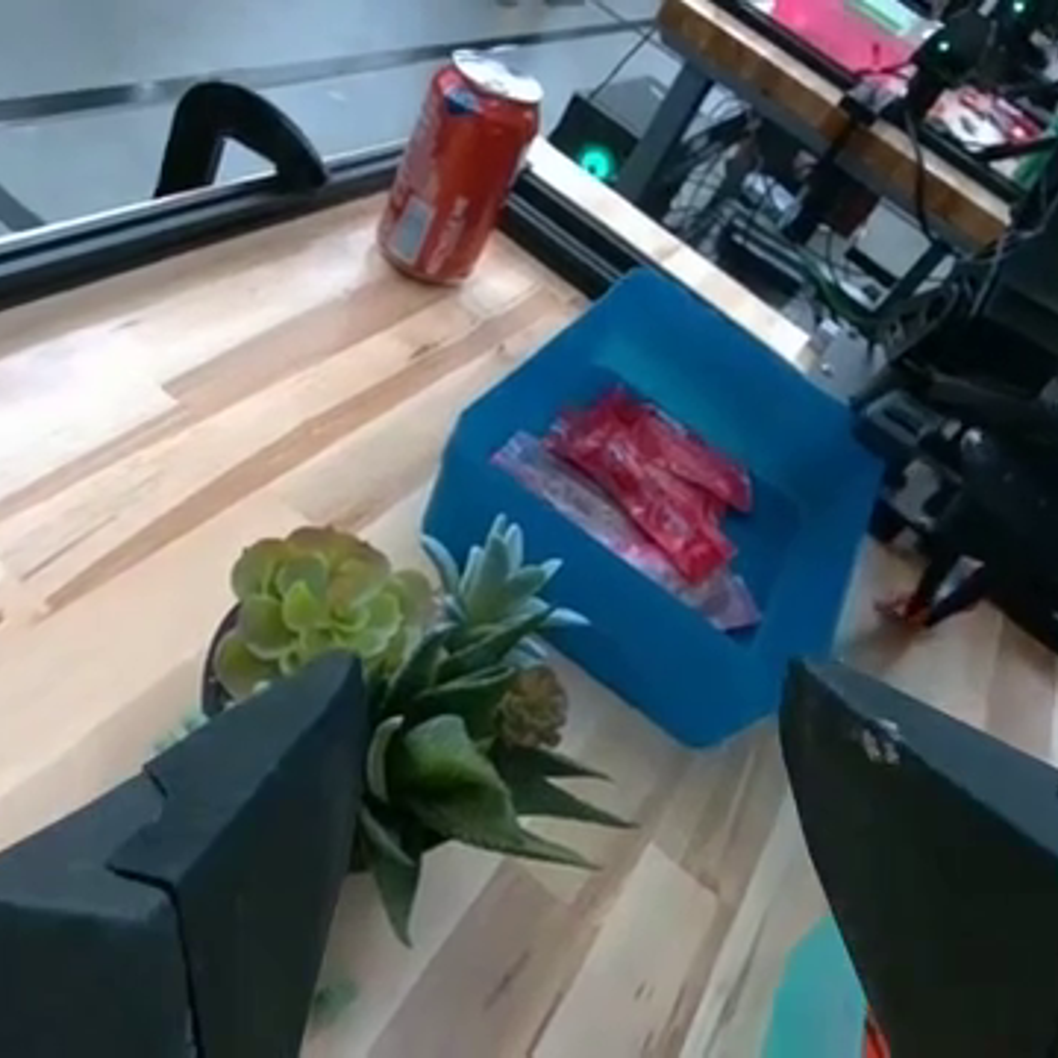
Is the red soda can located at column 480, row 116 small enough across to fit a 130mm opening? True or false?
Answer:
True.
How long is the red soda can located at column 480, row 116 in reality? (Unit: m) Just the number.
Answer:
0.128
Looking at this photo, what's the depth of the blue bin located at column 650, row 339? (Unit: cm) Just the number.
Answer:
58.7
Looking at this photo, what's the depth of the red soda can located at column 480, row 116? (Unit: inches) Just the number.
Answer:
20.4
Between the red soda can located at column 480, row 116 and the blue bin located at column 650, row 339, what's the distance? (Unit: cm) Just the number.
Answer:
16.5
